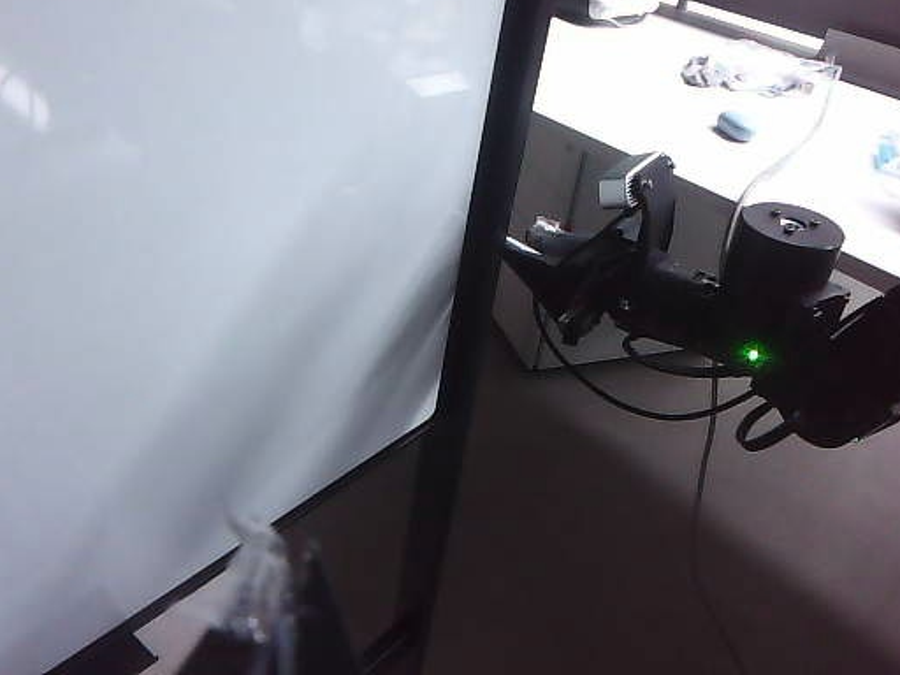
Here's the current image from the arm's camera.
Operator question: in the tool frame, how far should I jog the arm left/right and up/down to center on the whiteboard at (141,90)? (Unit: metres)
The alignment correction needed for the whiteboard at (141,90) in the gripper frame is 0.098 m left and 0.034 m down.
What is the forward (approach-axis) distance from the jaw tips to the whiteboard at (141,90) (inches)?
Along where the gripper points, the separation between its tips and the whiteboard at (141,90) is 11.7 in.
